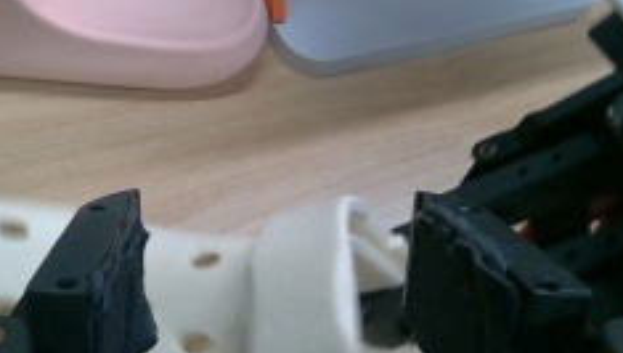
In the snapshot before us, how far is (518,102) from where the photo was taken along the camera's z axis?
36.3cm

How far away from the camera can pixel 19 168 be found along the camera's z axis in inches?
9.33

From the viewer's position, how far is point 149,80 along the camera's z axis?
27.2 centimetres

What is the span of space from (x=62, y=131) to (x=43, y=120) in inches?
0.40

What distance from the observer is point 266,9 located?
305mm

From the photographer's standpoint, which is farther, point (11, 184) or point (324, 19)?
point (324, 19)

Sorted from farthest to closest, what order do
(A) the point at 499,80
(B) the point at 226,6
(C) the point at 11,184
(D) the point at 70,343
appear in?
1. (A) the point at 499,80
2. (B) the point at 226,6
3. (C) the point at 11,184
4. (D) the point at 70,343

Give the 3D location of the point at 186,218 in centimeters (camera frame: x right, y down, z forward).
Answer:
(-5.6, 1.9, 25.1)

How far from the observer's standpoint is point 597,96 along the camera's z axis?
0.195 metres

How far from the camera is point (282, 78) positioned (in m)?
0.315

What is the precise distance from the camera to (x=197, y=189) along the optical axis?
0.261 metres

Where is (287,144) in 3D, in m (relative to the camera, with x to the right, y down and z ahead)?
(-0.013, -0.015, 0.291)

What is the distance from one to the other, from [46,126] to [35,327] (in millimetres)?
208

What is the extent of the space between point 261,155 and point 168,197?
0.173ft

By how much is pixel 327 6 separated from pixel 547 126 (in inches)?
7.00

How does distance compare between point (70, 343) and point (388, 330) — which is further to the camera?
point (388, 330)

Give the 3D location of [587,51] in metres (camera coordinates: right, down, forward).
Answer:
(0.175, -0.079, 0.412)

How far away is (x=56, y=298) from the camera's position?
2.67 inches

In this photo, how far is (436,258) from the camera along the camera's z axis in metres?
0.097

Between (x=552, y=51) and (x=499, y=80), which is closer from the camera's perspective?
(x=499, y=80)

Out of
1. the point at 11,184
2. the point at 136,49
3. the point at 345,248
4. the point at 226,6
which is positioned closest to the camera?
the point at 345,248

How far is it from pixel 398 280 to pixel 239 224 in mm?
93
